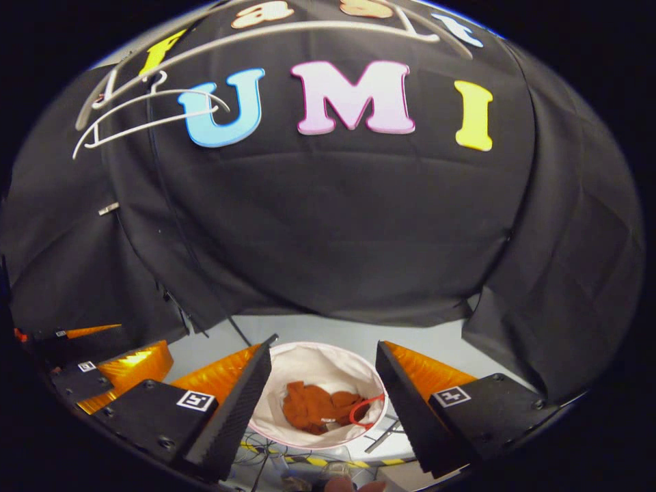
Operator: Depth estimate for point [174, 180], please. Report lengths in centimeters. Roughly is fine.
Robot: Roughly 64 centimeters from the viewpoint.
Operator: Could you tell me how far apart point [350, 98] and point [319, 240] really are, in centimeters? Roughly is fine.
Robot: Best guess: 58 centimeters.
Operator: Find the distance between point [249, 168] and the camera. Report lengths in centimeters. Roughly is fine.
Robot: Point [249, 168] sits about 65 centimeters away.
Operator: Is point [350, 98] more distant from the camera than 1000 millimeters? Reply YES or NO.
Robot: NO.
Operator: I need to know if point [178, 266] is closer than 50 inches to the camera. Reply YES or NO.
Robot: YES.
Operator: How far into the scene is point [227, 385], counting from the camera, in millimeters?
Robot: Approximately 84 millimeters.
